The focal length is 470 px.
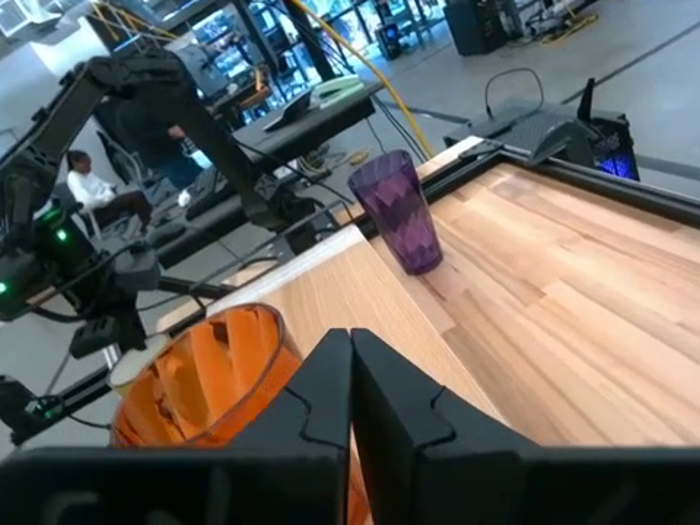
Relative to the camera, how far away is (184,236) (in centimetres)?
120.4

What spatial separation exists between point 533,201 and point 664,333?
0.308 metres

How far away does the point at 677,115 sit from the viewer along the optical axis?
8.070ft

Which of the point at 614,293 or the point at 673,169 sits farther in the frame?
the point at 673,169

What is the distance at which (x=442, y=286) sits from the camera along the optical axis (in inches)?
24.82

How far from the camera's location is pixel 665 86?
2743mm

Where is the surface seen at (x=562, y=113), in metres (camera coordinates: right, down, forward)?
(0.564, -0.400, 1.316)

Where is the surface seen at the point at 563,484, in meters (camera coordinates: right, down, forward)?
(0.016, 0.017, 0.038)

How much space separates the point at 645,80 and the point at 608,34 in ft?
3.521

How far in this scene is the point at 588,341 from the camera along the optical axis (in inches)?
18.05

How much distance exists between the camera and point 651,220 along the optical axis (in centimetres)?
55.8

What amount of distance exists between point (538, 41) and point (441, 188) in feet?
14.024

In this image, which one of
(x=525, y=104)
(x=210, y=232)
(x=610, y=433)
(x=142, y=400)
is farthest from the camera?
(x=525, y=104)

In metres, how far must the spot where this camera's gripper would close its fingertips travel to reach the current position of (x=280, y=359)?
0.083

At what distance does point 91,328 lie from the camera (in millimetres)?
522

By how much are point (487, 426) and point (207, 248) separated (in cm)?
125.1

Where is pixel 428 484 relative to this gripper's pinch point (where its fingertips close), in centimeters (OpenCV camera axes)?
(0.9, 0.8, -5.0)

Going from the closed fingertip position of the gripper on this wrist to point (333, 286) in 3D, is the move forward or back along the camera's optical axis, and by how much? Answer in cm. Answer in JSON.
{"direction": "forward", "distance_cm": 34.0}

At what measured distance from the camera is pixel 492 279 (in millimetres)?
599

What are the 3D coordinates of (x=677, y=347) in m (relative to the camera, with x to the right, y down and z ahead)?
(0.271, 0.071, 0.415)

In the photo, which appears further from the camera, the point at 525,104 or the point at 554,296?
the point at 525,104

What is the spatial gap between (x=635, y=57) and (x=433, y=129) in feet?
4.315

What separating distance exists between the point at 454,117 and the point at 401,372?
387.3cm

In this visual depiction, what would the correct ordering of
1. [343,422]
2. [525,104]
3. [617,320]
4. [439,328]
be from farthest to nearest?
[525,104], [439,328], [617,320], [343,422]

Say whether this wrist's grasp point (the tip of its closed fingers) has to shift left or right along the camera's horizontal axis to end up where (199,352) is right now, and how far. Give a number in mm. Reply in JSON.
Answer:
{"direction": "left", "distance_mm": 78}

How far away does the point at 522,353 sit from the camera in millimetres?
481
